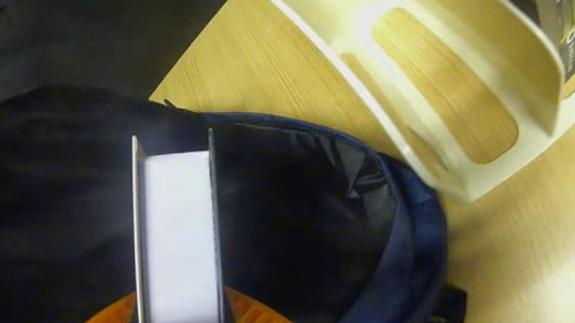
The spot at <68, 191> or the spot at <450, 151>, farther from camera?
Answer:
Of the spot at <68, 191> and the spot at <450, 151>, the more remote from the camera is the spot at <450, 151>.
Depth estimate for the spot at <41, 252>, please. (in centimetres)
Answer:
The range from the camera to the spot at <41, 252> is 15.5 centimetres.
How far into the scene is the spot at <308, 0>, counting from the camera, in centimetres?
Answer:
The depth at the spot at <308, 0> is 26.8 centimetres.
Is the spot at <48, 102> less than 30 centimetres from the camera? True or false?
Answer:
true
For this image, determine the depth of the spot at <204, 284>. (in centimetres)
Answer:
Looking through the camera, the spot at <204, 284> is about 11.9 centimetres away.
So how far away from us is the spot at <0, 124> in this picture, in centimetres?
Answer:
In camera coordinates, the spot at <0, 124> has a depth of 13.4 centimetres.
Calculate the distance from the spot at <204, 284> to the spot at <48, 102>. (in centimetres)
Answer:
The spot at <48, 102> lies at a distance from the spot at <204, 284> of about 14.2 centimetres.
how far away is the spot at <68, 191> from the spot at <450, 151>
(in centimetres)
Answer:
Taking depth into account, the spot at <450, 151> and the spot at <68, 191> are 28.0 centimetres apart.
